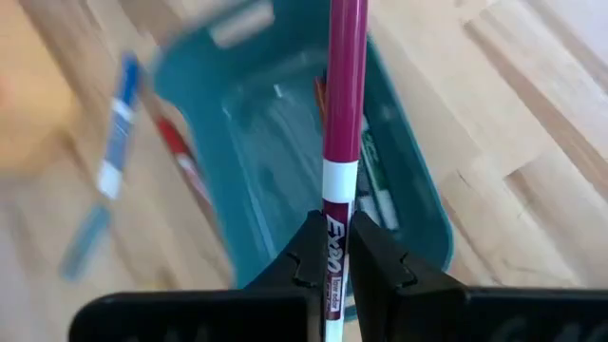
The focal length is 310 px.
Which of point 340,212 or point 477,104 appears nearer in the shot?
point 340,212

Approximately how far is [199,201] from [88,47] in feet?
0.702

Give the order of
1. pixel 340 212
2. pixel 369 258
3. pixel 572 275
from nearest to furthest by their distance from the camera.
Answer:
1. pixel 369 258
2. pixel 340 212
3. pixel 572 275

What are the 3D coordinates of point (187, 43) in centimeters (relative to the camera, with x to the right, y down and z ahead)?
(-8.3, -8.7, 20.8)

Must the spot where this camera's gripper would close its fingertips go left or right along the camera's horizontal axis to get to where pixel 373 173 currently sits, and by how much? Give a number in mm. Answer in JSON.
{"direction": "right", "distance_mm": 38}

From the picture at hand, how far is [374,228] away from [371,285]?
22mm

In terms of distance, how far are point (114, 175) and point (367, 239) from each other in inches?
12.00

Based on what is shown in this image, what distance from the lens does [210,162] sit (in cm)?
23.3

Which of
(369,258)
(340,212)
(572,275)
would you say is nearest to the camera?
(369,258)

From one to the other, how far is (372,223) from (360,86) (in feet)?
0.132

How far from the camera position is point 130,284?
29.4 centimetres

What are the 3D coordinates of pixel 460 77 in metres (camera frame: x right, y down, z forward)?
(0.115, -0.072, 0.235)

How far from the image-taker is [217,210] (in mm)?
220

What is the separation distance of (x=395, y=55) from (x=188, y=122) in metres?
0.170

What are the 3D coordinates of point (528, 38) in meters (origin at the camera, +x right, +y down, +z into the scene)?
(0.162, -0.098, 0.225)

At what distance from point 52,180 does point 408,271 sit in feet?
1.293

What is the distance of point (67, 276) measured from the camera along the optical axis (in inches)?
12.30

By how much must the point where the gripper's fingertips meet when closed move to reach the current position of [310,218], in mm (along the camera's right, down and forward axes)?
(-10, -3, -10)

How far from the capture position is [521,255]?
0.218m

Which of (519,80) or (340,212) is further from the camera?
(519,80)

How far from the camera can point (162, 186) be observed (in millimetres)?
292

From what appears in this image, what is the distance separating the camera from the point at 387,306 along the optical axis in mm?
61

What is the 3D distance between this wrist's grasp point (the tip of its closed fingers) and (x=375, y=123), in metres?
0.145

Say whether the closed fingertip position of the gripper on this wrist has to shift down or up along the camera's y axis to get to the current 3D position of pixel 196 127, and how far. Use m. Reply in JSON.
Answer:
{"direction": "up", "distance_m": 0.051}

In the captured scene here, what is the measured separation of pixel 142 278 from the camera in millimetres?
291

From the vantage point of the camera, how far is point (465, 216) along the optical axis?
22.8 cm
